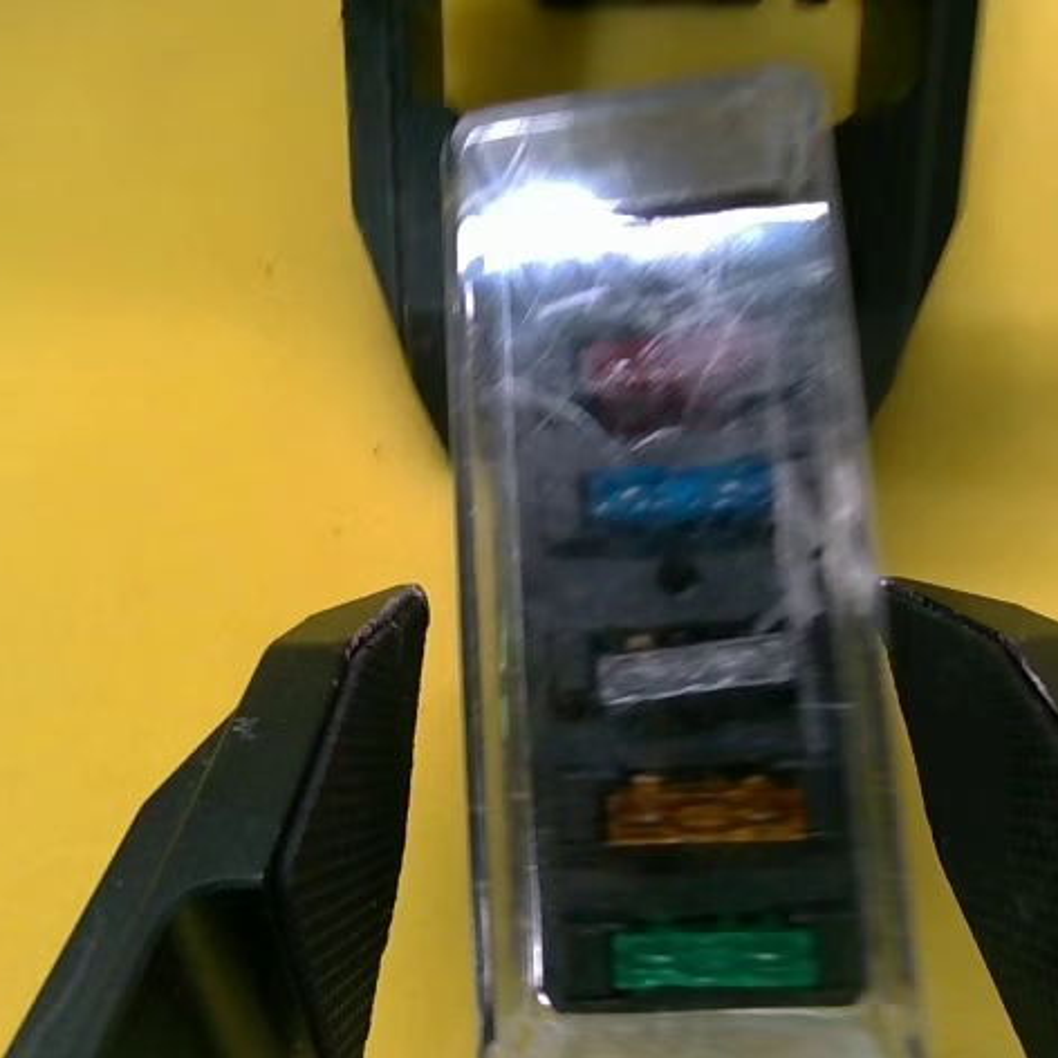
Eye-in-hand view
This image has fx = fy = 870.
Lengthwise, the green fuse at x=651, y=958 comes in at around 20 millimetres.
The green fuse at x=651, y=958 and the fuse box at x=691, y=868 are 10 millimetres apart.
